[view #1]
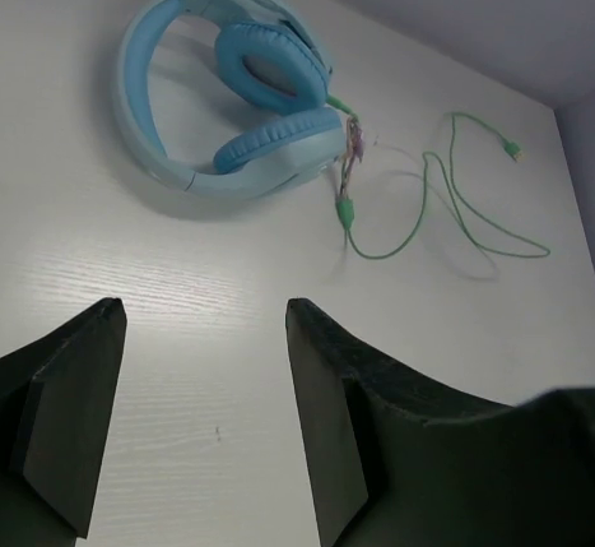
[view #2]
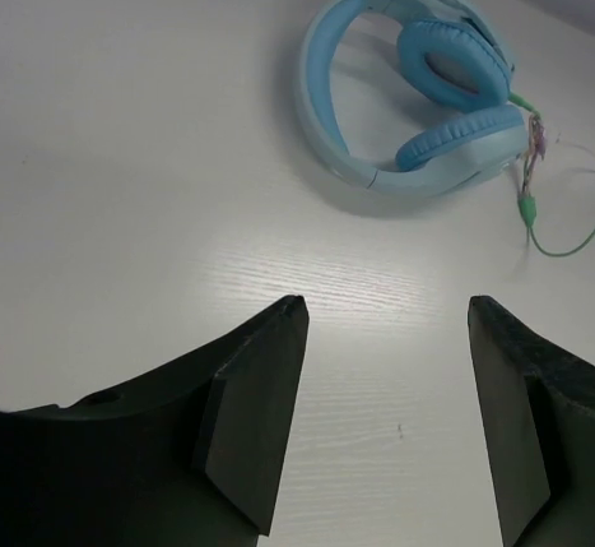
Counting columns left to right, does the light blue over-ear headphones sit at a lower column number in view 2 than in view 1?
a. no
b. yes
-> a
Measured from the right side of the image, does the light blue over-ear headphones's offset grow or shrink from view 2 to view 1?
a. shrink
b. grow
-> b
